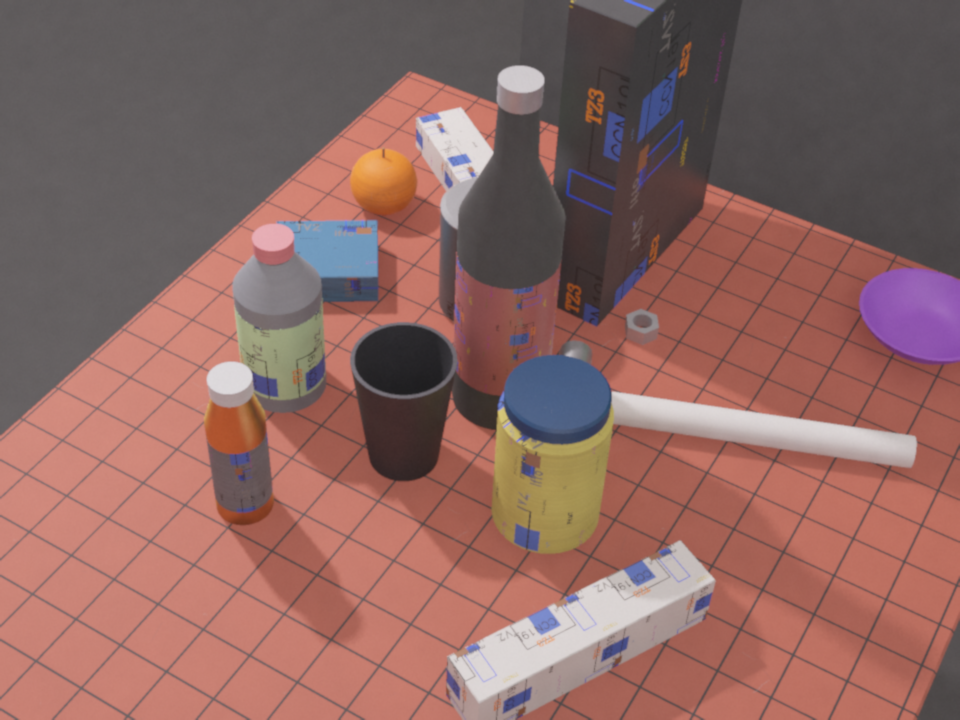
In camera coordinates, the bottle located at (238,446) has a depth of 996 mm.
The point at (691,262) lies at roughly 1279 mm from the camera.
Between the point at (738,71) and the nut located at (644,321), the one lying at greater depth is the point at (738,71).
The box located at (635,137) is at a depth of 1100 mm.
